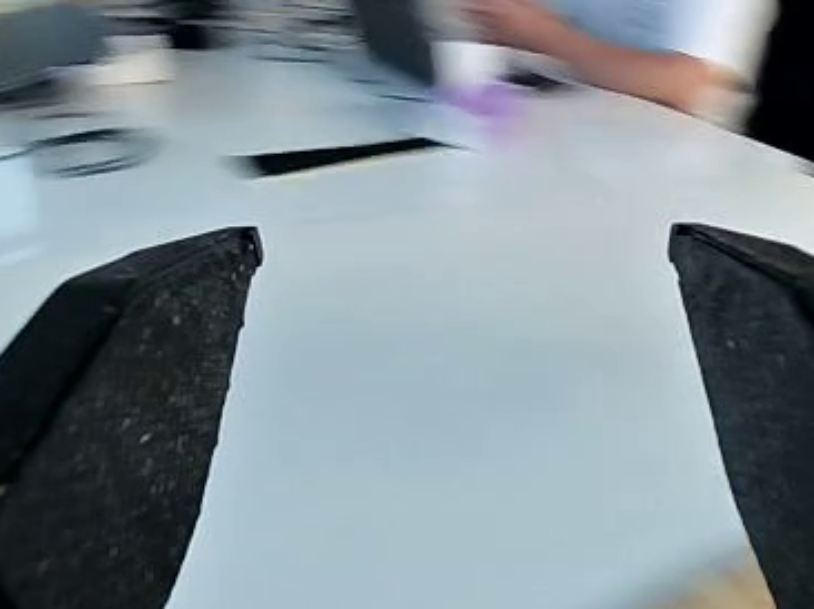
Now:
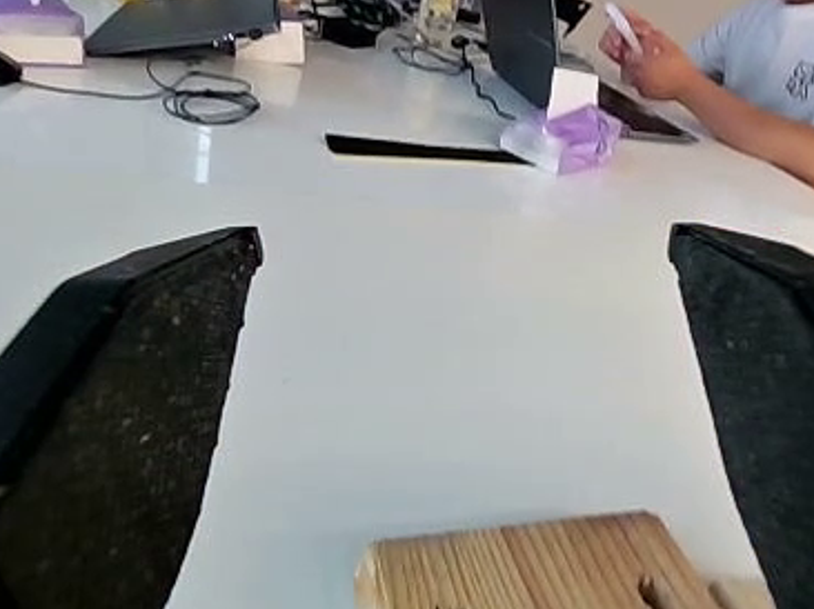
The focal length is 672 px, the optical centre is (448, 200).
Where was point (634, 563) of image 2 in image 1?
hidden
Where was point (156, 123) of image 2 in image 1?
[35, 183]
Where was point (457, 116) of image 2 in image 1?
[352, 108]
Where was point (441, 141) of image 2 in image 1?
[355, 139]
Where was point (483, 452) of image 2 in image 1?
[575, 460]
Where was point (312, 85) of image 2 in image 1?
[185, 103]
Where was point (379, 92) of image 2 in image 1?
[256, 97]
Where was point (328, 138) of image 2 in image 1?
[240, 161]
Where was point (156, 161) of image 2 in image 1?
[66, 232]
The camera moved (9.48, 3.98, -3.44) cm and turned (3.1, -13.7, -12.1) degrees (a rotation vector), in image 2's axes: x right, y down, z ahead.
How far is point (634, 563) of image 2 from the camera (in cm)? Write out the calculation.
In image 1: hidden, so can't triangulate
Estimated depth ≈ 28.2 cm
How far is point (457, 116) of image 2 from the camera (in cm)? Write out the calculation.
In image 1: (352, 108)
Lens distortion: small
Without the rotation = (352, 108) rotated by (-3.1, 13.7, 12.1) degrees = (530, 144)
Shift in x = 530 − 457 = 73 px
Pixels from centre = 530 − 448 = 82 px
Depth = (focal length × move right − pixels from centre × move ahead) / shift = (672 × 9.48 − 82 × (-3.44)) / 73 = (6370.56 − (-282.08)) / 73 = 6652.64 / 73 = 91.1 cm
